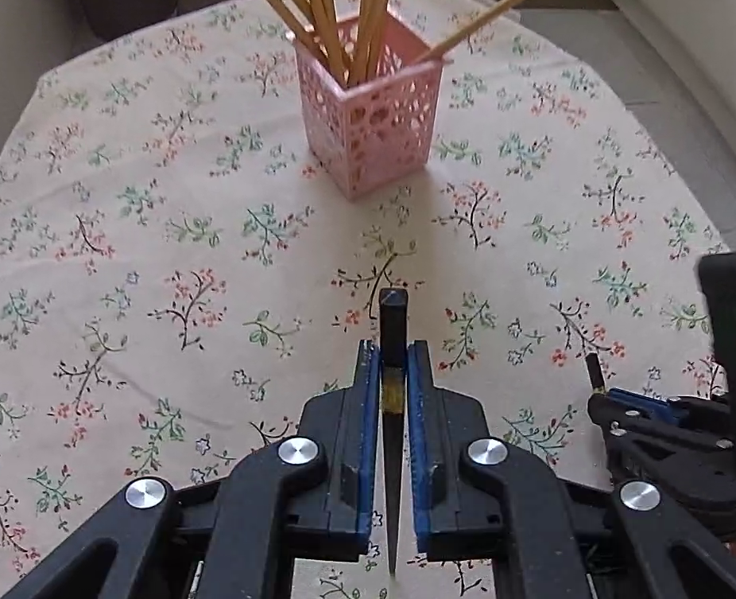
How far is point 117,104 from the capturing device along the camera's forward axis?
37.6cm

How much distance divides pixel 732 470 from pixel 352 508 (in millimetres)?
149

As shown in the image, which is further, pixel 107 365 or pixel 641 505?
pixel 107 365

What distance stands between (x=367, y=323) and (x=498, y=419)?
9.9 centimetres

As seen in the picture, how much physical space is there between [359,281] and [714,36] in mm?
849

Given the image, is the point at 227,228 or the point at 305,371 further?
the point at 227,228

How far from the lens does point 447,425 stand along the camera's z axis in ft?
0.299

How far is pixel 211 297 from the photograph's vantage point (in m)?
0.307

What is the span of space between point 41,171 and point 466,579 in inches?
17.41

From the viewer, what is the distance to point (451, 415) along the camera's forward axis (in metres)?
0.095

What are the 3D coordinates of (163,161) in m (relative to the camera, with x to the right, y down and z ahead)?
(-0.163, -0.105, 0.353)

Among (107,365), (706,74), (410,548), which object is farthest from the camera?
(706,74)

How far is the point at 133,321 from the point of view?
29.8 centimetres

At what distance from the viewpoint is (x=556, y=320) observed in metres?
0.305

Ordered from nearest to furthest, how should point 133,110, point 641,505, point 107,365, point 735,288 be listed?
point 641,505 < point 735,288 < point 107,365 < point 133,110

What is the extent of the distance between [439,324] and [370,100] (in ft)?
0.463

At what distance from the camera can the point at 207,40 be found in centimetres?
40.4

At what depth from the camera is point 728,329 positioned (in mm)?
135

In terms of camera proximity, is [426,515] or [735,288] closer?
[426,515]

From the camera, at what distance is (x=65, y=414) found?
0.269 metres

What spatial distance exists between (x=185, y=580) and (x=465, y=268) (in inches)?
10.90

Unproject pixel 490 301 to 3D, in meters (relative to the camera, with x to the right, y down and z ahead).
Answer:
(0.078, 0.002, 0.310)

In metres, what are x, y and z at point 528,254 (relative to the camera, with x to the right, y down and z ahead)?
(0.110, -0.030, 0.325)
